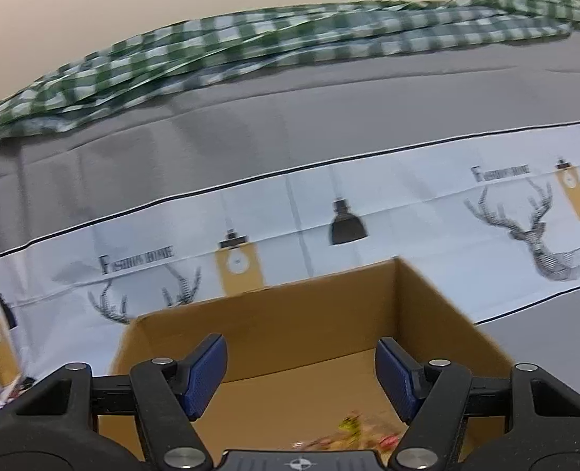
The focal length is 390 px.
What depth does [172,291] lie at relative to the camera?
563mm

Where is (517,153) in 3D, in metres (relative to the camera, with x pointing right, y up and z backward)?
(0.403, 0.150, -0.608)

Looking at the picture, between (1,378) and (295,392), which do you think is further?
(1,378)

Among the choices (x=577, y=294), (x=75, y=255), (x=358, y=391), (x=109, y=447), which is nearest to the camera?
(x=109, y=447)

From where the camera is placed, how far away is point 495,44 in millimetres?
633

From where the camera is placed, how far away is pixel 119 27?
0.670 m

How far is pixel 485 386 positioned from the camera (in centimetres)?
8.4

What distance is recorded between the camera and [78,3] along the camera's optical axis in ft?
2.082

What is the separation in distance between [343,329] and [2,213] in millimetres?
572

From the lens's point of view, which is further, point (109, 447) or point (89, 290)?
point (89, 290)

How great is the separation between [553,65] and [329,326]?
0.738 metres

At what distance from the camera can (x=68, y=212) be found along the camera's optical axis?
1.819 ft

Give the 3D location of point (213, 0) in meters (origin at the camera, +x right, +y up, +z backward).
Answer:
(-0.158, 0.477, -0.689)

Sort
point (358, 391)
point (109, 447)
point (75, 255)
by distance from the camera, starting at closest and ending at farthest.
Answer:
point (109, 447), point (358, 391), point (75, 255)

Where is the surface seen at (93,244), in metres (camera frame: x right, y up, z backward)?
(-0.307, -0.012, -0.563)

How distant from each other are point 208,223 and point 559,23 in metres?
0.887

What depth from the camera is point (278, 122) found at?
1.918 ft

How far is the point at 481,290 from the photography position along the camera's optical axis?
52.0cm

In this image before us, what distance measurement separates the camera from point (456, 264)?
1.817 feet

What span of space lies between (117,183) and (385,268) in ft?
1.372

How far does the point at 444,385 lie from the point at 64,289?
62.2 cm

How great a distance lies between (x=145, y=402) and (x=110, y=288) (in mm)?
554

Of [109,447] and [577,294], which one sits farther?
[577,294]
